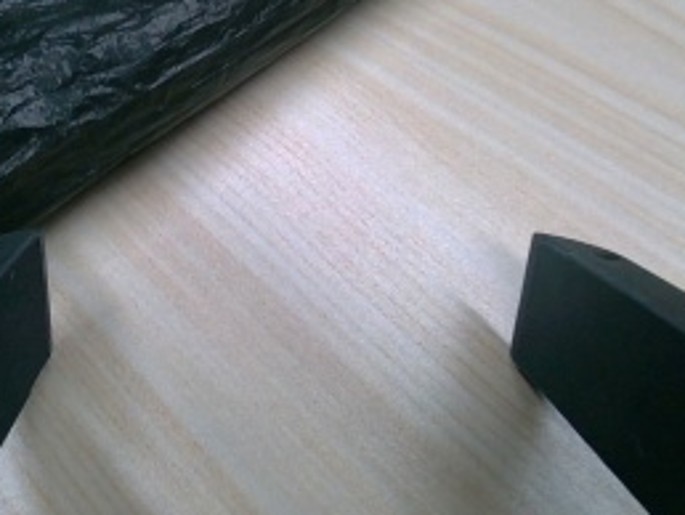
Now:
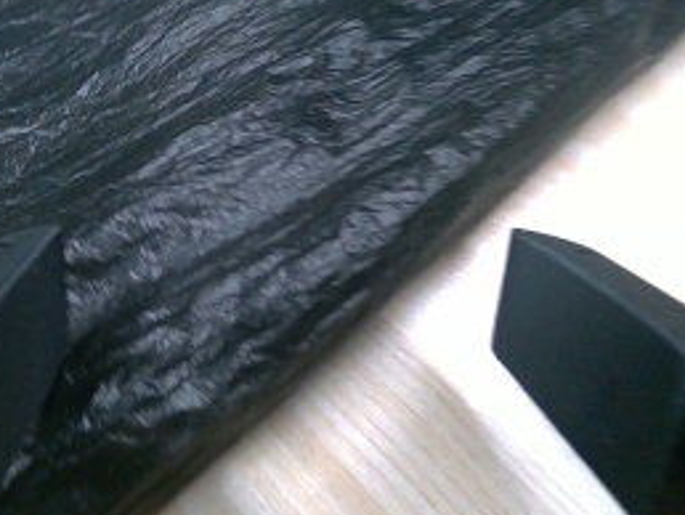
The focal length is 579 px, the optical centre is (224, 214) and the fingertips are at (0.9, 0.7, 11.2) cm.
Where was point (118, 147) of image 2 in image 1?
out of view
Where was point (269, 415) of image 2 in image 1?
[124, 173]
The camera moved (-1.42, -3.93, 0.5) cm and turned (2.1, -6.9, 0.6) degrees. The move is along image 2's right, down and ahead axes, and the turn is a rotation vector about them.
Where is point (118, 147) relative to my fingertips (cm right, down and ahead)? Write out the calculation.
In image 1: out of view, so can't triangulate
Depth: about 13.9 cm
Right of the camera = (x - centre x) * depth / focal length = (118 - 224) * 13.9 / 579 = -2.5 cm
Down from the camera = (y - centre y) * depth / focal length = (147 - 214) * 13.9 / 579 = -1.6 cm
Offset = (right, down, depth) - fingertips = (-2.5, -1.6, 13.9) - (0.9, 0.7, 11.2) = (-3.4, -2.3, 2.7) cm
Would the fingertips close on that exact spot? no
